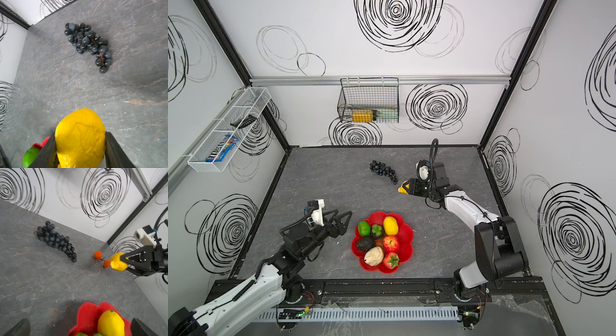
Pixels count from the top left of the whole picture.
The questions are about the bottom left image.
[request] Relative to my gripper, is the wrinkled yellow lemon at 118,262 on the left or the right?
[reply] Right
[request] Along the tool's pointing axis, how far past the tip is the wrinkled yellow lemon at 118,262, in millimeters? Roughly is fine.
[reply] 220 millimeters
